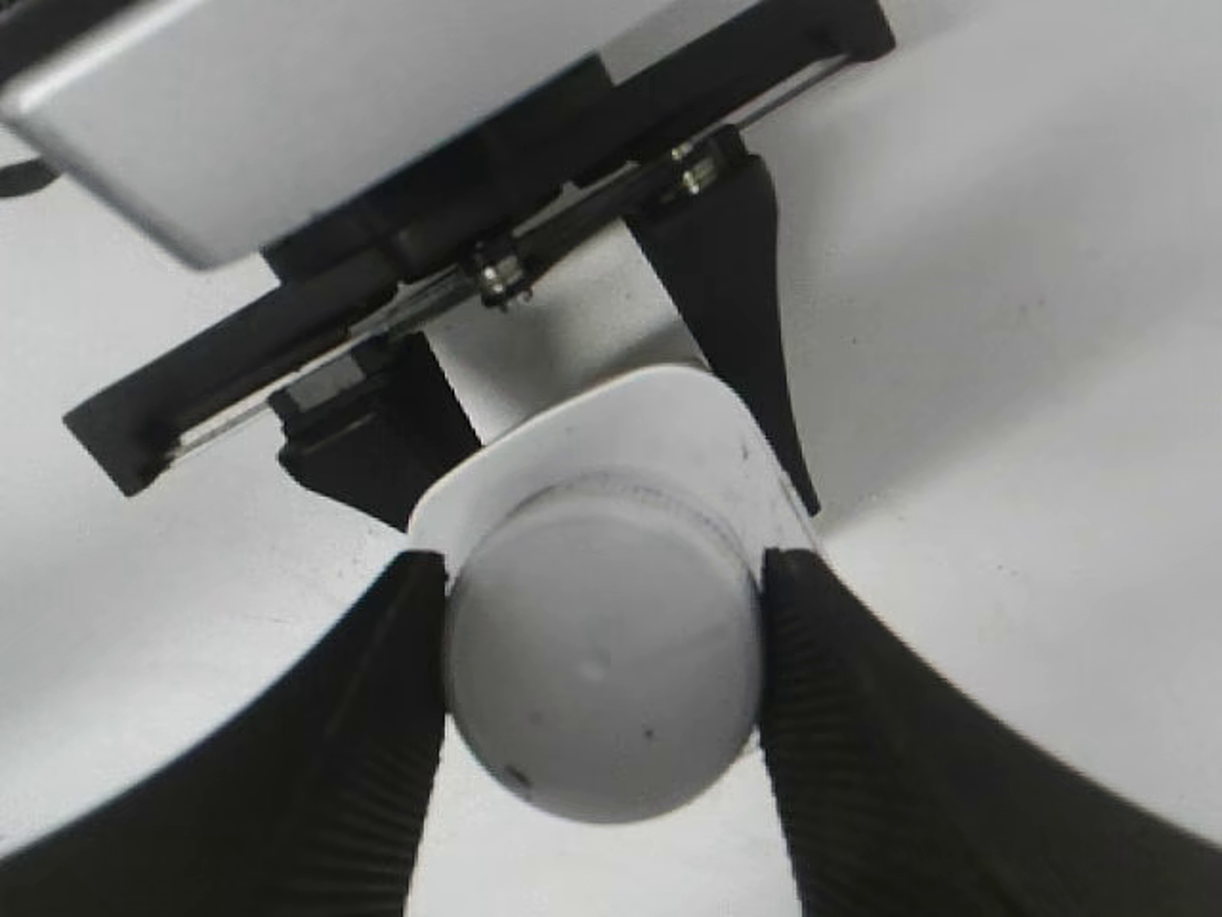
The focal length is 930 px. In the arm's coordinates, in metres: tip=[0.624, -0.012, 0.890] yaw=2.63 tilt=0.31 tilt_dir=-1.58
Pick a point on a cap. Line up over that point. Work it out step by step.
Cap: at (600, 677)
Where the gripper would land: (606, 620)
Error right in the picture ~ 0.002 m
Error up in the picture ~ 0.000 m
Picture right, in the arm's axes = (cos(yaw), sin(yaw)) = (cos(2.63), sin(2.63)) = (-0.872, 0.490)
Picture up, in the arm's axes = (-sin(yaw), cos(yaw)) = (-0.490, -0.872)
Move = error right * picture right + error up * picture up = 0.002 * (-0.872, 0.490) + 0.000 * (-0.490, -0.872) = (-0.002, 0.001) m
Target = tip + move = (0.624, -0.012) + (-0.002, 0.001) = (0.622, -0.011) m
Distance to move = sqrt((-0.002)**2 + 0.001**2) = 0.002 m
Lined up already (within 0.02 m)? 0.002 < 0.02, so yes
